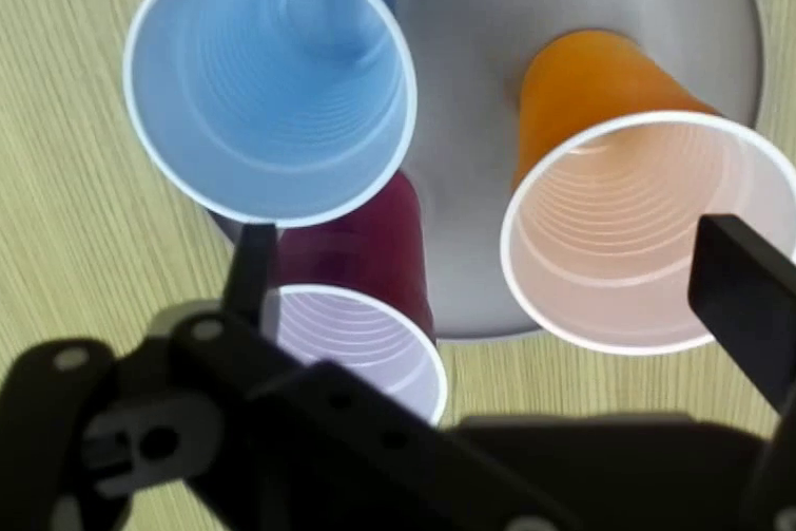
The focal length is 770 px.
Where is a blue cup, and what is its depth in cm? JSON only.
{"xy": [271, 95], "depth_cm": 30.2}
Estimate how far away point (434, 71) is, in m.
0.351
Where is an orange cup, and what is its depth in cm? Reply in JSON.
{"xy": [636, 162], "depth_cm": 31.8}
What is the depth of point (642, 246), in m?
0.283
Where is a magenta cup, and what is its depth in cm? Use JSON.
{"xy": [355, 317], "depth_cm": 29.8}
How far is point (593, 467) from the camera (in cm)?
9.0
